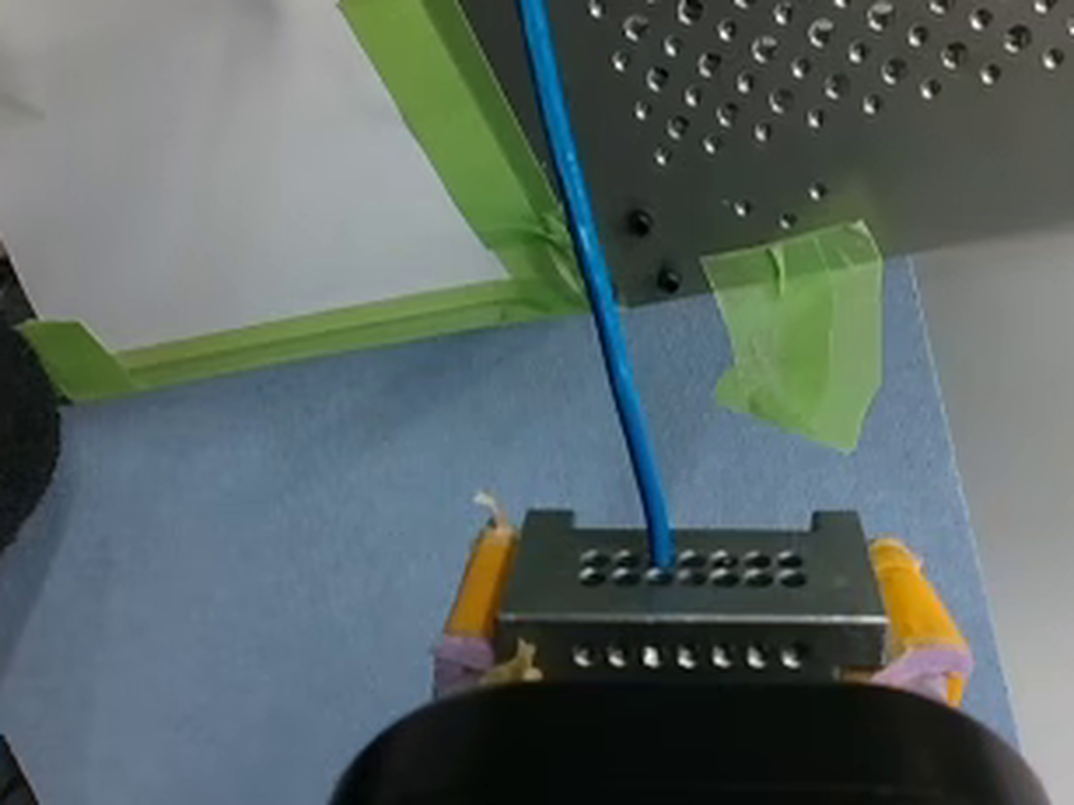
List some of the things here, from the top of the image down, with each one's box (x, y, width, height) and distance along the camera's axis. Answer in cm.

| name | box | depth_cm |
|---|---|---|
| green tape | [703, 224, 179, 228] | 43.3 |
| green tape | [21, 280, 560, 122] | 55.6 |

